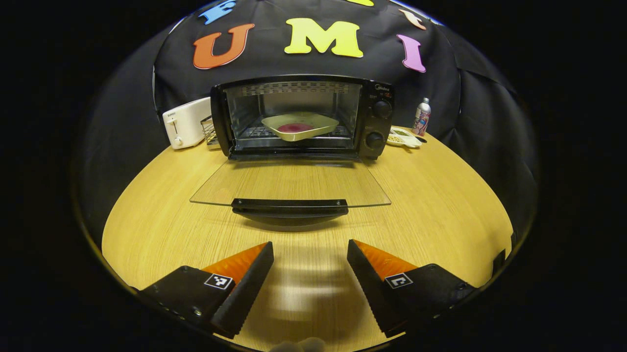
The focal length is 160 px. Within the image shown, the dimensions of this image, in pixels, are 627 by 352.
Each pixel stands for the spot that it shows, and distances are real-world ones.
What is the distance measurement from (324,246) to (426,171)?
30.0cm

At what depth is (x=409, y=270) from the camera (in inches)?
2.74

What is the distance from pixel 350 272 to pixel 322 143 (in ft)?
0.814

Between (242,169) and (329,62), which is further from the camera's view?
(329,62)

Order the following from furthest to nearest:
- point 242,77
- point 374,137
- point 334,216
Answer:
point 242,77 → point 374,137 → point 334,216

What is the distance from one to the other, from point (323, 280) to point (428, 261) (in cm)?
14.0

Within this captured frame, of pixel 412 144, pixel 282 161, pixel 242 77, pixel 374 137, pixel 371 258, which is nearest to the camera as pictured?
pixel 371 258

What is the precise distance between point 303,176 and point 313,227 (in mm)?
113

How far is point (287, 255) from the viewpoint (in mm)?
156

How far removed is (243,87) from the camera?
199 mm

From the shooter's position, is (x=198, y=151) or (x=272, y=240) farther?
(x=198, y=151)

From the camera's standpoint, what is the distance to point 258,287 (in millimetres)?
87

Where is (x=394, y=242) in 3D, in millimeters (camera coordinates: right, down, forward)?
(106, 92, 166)

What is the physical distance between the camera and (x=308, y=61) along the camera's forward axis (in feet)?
1.477

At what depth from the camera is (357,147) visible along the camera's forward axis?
0.283 meters

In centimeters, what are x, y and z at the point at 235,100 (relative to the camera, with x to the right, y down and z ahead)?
(-14.9, -17.2, 24.1)

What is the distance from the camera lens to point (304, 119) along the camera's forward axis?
0.331 meters

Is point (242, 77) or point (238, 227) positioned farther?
point (242, 77)

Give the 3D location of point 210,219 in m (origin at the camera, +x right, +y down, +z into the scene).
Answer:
(-0.150, 0.067, 0.188)

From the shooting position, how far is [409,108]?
0.588 m

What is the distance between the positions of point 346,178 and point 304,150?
3.83 inches

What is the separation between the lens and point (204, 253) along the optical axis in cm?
14.3

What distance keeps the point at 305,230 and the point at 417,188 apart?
223 millimetres
